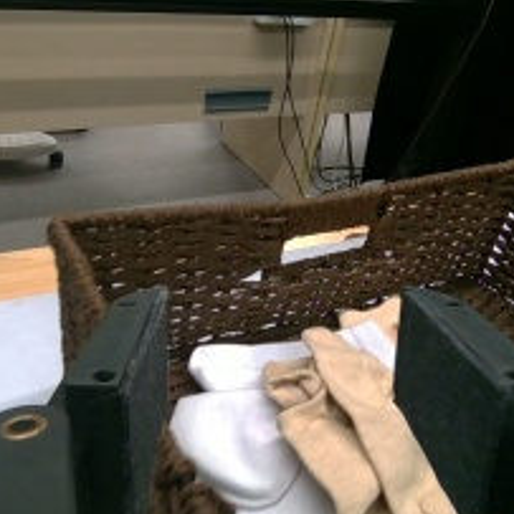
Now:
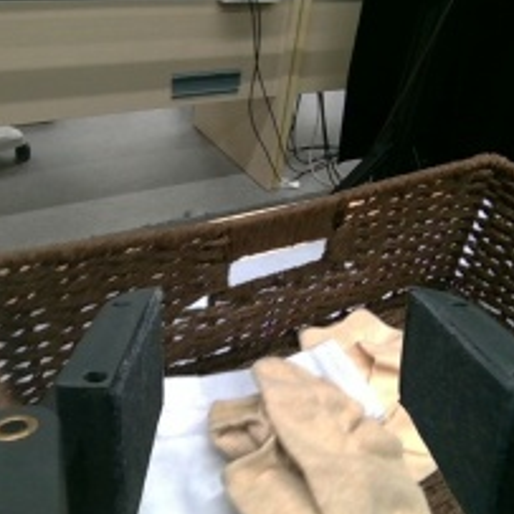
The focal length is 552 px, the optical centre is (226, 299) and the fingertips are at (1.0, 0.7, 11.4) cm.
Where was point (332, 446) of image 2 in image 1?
[376, 403]
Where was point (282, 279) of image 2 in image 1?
[328, 261]
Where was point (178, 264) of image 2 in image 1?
[239, 238]
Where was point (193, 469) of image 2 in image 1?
[249, 417]
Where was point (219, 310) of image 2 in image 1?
[271, 284]
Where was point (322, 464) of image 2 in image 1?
[369, 414]
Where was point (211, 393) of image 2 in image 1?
[262, 358]
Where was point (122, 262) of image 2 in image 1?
[193, 230]
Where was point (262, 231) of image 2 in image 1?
[314, 214]
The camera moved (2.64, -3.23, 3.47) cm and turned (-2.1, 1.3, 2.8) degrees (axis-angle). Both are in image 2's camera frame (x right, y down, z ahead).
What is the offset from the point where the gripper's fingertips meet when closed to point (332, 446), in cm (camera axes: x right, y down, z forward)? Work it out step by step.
Same point in image 1: (376, 403)
Lens distortion: small
Without the rotation = (376, 403) rotated by (2.1, -1.3, -2.8) degrees = (366, 375)
Shift in y = 375 - 446 = -71 px
Pixels from centre = 375 - 299 = 76 px
Depth = (focal length × move down - pixels from centre × move ahead) / shift = (552 × (-3.23) - 76 × 3.47) / (-71) = (-1782.96 - 263.72) / (-71) = -2046.68 / (-71) = 28.8 cm
Right of the camera = (x - centre x) × depth / focal length = (332 - 226) × 28.8 / 552 = 5.5 cm
Down from the camera = (y - centre y) × depth / focal length = (446 - 299) × 28.8 / 552 = 7.7 cm
Offset = (right, down, depth) - fingertips = (5.5, 7.7, 28.8) - (1.0, 0.7, 11.4) = (4.5, 7.0, 17.4) cm
Would the fingertips close on that exact spot? no
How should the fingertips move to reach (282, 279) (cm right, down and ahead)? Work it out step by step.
Same point in image 1: (328, 261)
Lens distortion: small
Without the rotation = (328, 261) rotated by (2.1, -1.3, -2.8) degrees = (313, 236)
Shift in y = 236 - 279 = -43 px
Pixels from centre = 236 - 299 = -63 px
Depth = (focal length × move down - pixels from centre × move ahead) / shift = (552 × (-3.23) - (-63) × 3.47) / (-43) = (-1782.96 - (-218.61)) / (-43) = -1564.35 / (-43) = 36.4 cm
Right of the camera = (x - centre x) × depth / focal length = (282 - 226) × 36.4 / 552 = 3.7 cm
Down from the camera = (y - centre y) × depth / focal length = (279 - 299) × 36.4 / 552 = -1.3 cm
Offset = (right, down, depth) - fingertips = (3.7, -1.3, 36.4) - (1.0, 0.7, 11.4) = (2.7, -2.0, 25.0) cm
Would the fingertips close on that exact spot? no
